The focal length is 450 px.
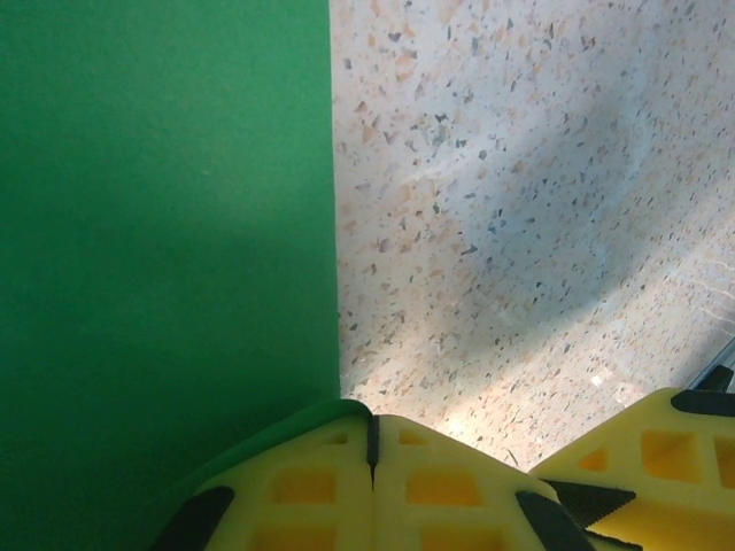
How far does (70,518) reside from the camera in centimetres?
7.0

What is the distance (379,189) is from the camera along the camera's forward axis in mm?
84

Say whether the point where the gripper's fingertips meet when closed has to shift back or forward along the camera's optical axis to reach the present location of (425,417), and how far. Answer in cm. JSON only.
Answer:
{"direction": "forward", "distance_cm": 3.2}

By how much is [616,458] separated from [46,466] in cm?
10.4

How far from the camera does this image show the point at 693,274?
21.8cm

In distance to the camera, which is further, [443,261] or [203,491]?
[443,261]

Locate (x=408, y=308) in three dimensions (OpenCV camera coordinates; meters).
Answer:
(0.009, 0.008, 0.102)

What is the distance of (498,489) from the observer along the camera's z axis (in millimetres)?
63

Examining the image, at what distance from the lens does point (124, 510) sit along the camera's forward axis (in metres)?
0.08

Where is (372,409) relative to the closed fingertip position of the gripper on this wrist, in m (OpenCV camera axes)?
(0.000, -0.001, 0.016)

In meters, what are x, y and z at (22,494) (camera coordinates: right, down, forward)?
(-0.050, 0.032, 0.064)

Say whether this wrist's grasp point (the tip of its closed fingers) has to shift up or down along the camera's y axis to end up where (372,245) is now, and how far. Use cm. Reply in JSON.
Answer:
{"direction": "up", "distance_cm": 4.0}

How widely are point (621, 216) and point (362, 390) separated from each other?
106 mm

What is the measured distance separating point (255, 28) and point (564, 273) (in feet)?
0.38

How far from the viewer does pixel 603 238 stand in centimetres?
14.6

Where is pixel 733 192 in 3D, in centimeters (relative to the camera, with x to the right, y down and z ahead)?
(16.9, -3.8, 20.4)

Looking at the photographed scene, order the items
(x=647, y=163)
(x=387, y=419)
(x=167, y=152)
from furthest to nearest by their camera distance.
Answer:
(x=647, y=163) > (x=387, y=419) > (x=167, y=152)

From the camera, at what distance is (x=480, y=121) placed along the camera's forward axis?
92 millimetres

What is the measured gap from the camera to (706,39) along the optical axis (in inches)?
5.26

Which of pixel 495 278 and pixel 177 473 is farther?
pixel 495 278

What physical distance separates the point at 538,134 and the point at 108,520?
0.382 feet

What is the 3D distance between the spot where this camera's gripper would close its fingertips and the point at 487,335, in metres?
0.05

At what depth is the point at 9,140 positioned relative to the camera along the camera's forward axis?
0.05 meters

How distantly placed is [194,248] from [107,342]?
0.062 feet

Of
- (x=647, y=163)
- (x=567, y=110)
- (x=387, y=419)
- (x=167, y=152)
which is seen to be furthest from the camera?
(x=647, y=163)

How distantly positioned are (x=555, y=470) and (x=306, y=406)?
0.06m

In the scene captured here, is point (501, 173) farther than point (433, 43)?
Yes
